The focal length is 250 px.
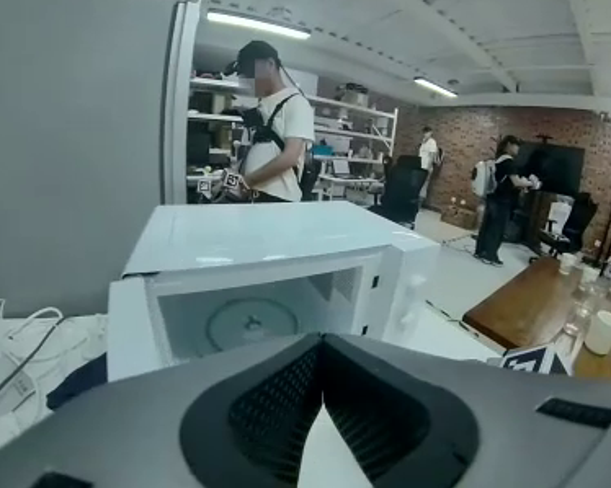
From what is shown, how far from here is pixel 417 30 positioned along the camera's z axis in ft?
7.35

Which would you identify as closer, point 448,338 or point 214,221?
point 214,221

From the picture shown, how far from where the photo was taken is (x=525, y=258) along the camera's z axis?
2703 mm

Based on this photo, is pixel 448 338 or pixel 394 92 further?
pixel 394 92

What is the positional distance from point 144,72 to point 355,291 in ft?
2.04

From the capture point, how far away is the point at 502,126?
128.69 inches

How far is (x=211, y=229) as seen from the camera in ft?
1.22

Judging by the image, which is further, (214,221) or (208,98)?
(208,98)

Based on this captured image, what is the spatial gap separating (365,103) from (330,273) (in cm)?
372.4

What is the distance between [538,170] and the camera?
2.58 meters

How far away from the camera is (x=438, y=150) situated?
449.1cm

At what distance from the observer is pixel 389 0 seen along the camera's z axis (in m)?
1.58

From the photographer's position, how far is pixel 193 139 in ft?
7.95

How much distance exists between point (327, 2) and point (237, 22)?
41.76 inches

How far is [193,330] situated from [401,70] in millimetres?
4795

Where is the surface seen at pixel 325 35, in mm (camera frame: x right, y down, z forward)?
(251, -3006, 2805)

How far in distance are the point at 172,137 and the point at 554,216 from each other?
168.92 inches

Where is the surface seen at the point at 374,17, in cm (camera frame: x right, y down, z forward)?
(80.1, -270.9, 215.2)

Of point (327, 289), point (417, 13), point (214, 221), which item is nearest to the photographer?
point (214, 221)

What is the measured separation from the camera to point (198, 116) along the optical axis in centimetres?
256.6

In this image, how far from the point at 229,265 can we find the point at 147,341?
12.8 cm

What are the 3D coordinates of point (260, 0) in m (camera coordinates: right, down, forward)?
(-0.591, -2.803, 2.058)

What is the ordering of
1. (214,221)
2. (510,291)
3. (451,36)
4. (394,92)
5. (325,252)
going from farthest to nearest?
(394,92) > (451,36) > (510,291) > (214,221) > (325,252)
